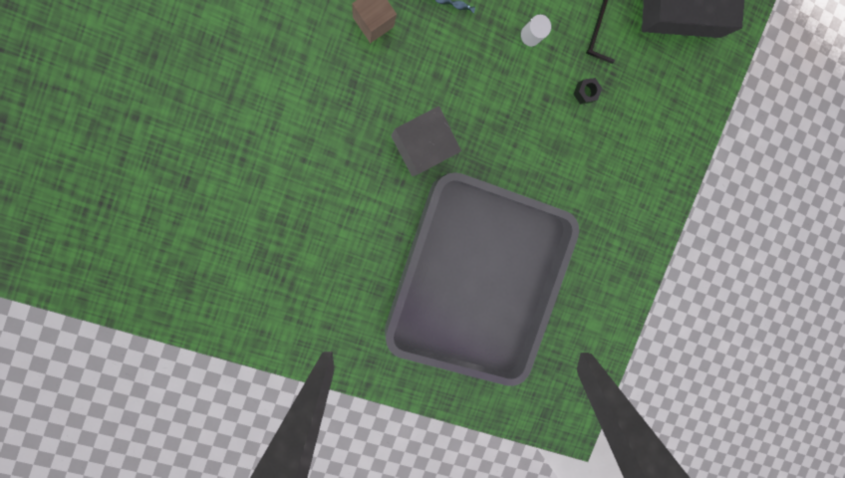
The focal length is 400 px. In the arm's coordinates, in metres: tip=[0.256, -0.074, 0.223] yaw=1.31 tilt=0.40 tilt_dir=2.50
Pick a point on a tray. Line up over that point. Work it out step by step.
Tray: pixel (480, 280)
Spot straight below the gripper: (389, 248)
Error right in the image: about 0.081 m
Error up in the image: about -0.029 m
Image right, in the arm's axes = (cos(yaw), sin(yaw)) = (cos(1.31), sin(1.31)) = (0.258, 0.966)
Image up, in the arm's axes = (-sin(yaw), cos(yaw)) = (-0.966, 0.258)
Move = error right * image right + error up * image up = 0.081 * (0.258, 0.966) + (-0.029) * (-0.966, 0.258) = (0.049, 0.071) m
New position = tip + move = (0.256, -0.074) + (0.049, 0.071) = (0.305, -0.003) m
Distance to move = sqrt(0.049^2 + 0.071^2) = 0.086 m
Lined up before moving (within 0.02 m)? 0.086 >= 0.02, so no
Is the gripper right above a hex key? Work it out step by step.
Hex key: pixel (595, 35)
Spot straight below the gripper: (389, 248)
Error right in the image: about 0.180 m
Error up in the image: about 0.186 m
Image right, in the arm's axes = (cos(yaw), sin(yaw)) = (cos(1.31), sin(1.31)) = (0.258, 0.966)
Image up, in the arm's axes = (-sin(yaw), cos(yaw)) = (-0.966, 0.258)
Move = error right * image right + error up * image up = 0.180 * (0.258, 0.966) + 0.186 * (-0.966, 0.258) = (-0.133, 0.222) m
New position = tip + move = (0.256, -0.074) + (-0.133, 0.222) = (0.123, 0.148) m
Distance to move = sqrt((-0.133)^2 + 0.222^2) = 0.259 m
Lined up (within 0.02 m)? 0.259 >= 0.02, so no
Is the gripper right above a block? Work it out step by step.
Block: pixel (374, 17)
Spot straight below the gripper: (389, 248)
Error right in the image: about -0.013 m
Error up in the image: about 0.179 m
Image right, in the arm's axes = (cos(yaw), sin(yaw)) = (cos(1.31), sin(1.31)) = (0.258, 0.966)
Image up, in the arm's axes = (-sin(yaw), cos(yaw)) = (-0.966, 0.258)
Move = error right * image right + error up * image up = -0.013 * (0.258, 0.966) + 0.179 * (-0.966, 0.258) = (-0.176, 0.034) m
New position = tip + move = (0.256, -0.074) + (-0.176, 0.034) = (0.080, -0.040) m
Distance to move = sqrt((-0.176)^2 + 0.034^2) = 0.179 m
Lined up (within 0.02 m)? 0.179 >= 0.02, so no
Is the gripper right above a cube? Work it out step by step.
Cube: pixel (425, 141)
Spot straight below the gripper: (389, 248)
Error right in the image: about 0.026 m
Error up in the image: about 0.087 m
Image right, in the arm's axes = (cos(yaw), sin(yaw)) = (cos(1.31), sin(1.31)) = (0.258, 0.966)
Image up, in the arm's axes = (-sin(yaw), cos(yaw)) = (-0.966, 0.258)
Move = error right * image right + error up * image up = 0.026 * (0.258, 0.966) + 0.087 * (-0.966, 0.258) = (-0.077, 0.048) m
New position = tip + move = (0.256, -0.074) + (-0.077, 0.048) = (0.179, -0.026) m
Distance to move = sqrt((-0.077)^2 + 0.048^2) = 0.091 m
Lined up (within 0.02 m)? 0.091 >= 0.02, so no
